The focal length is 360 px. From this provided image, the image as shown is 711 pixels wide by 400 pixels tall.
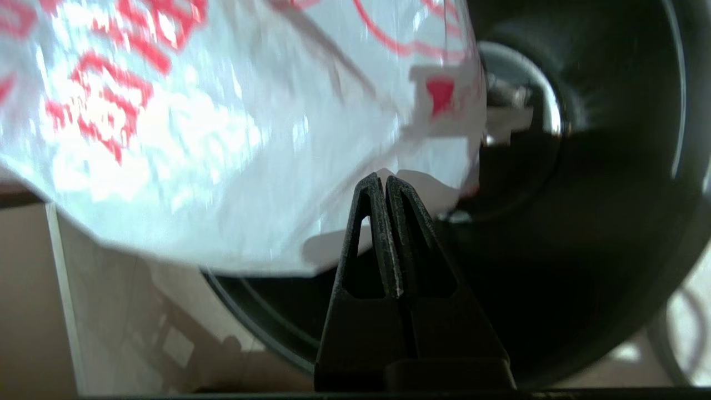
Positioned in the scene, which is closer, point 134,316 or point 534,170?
point 534,170

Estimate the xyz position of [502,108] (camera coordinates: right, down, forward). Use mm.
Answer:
(143, -92, 347)

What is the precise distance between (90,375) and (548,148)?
1116 millimetres

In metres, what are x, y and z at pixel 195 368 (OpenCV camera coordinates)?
(-0.306, 0.318, 0.680)

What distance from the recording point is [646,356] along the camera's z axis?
1.133ft

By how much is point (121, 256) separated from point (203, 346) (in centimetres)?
27.1

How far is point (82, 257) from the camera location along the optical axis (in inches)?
31.39

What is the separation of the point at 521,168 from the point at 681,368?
240 millimetres

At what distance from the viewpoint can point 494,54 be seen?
348mm

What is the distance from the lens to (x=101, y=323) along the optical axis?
2.672 ft

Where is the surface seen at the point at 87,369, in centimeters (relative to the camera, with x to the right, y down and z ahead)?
(-66.6, 41.6, 87.9)

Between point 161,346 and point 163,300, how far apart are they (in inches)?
4.19

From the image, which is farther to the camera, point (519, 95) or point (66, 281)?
point (66, 281)

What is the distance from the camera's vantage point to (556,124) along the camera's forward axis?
0.330 metres

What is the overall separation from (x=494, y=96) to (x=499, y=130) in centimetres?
3.4

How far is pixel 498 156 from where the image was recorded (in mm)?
356

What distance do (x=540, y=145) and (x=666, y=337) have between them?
218mm

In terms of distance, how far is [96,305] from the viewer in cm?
81.8

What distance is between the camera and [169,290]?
67.6cm

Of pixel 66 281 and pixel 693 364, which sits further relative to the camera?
pixel 66 281

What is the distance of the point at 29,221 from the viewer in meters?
0.784
